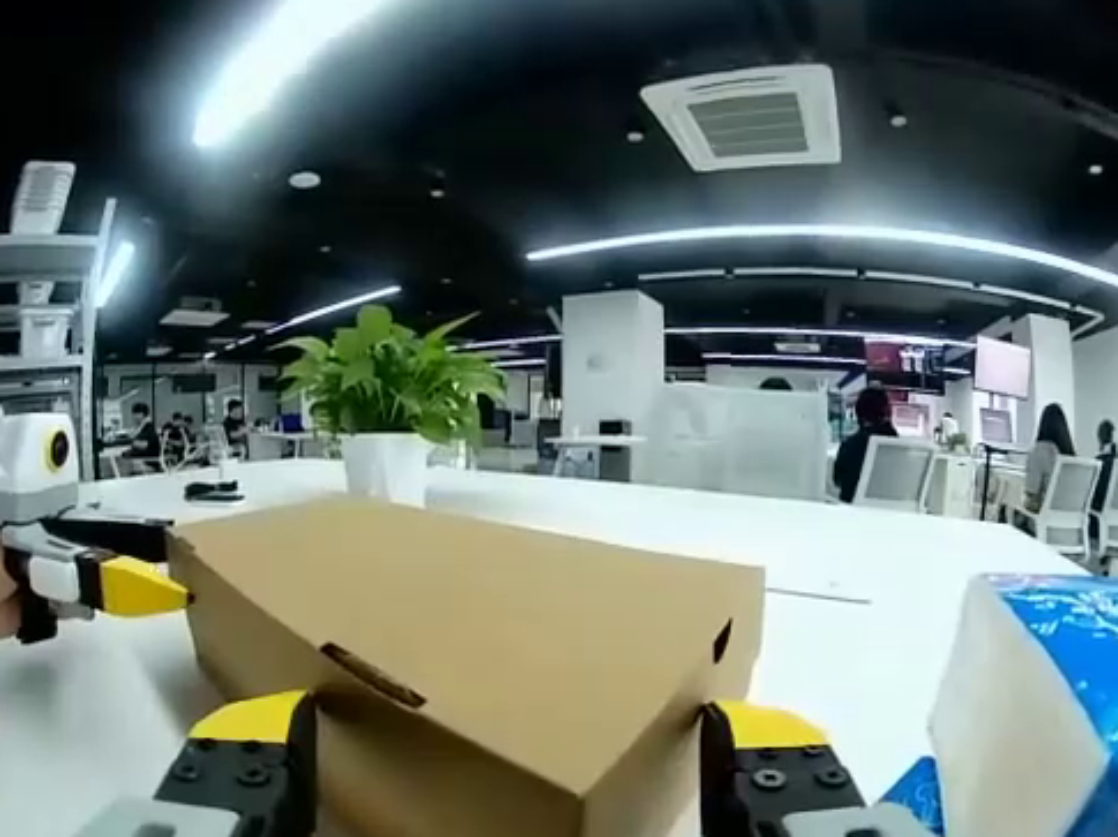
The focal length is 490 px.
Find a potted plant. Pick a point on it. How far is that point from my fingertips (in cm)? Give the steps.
Where the fingertips would meet: pixel (534, 686), depth ≈ 12.8 cm
Potted plant: pixel (395, 393), depth ≈ 71.4 cm
Forward = object depth - fingertip depth = 71.4 - 12.8 = 58.6 cm
Right of the fingertips ≈ -16.1 cm
Down from the fingertips ≈ -20.0 cm
Distance = √(forward² + right² + down²) = √(58.6² + (-16.1)² + (-20.0)²) = 64.0 cm
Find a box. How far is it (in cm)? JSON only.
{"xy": [512, 681], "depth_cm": 10.3}
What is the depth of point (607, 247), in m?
4.06
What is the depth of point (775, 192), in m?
2.48
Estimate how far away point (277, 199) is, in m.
2.88
